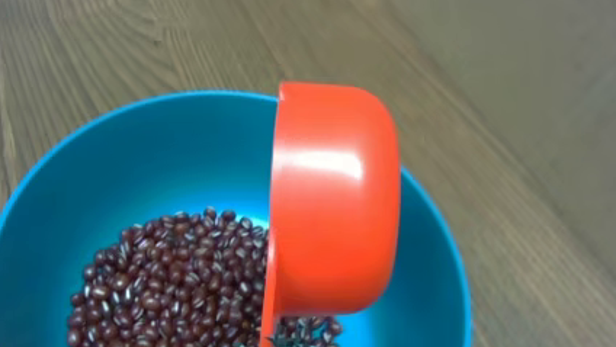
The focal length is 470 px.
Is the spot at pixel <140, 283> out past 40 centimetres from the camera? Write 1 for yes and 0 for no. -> 0
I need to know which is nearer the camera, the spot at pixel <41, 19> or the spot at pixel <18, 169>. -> spot at pixel <18, 169>
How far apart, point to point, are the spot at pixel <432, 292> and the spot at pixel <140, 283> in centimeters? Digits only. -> 12.4
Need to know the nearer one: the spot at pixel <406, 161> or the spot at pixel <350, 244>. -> spot at pixel <350, 244>
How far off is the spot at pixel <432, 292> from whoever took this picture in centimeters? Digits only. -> 18.9
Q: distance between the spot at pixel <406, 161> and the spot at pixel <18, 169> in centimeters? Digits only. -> 26.9
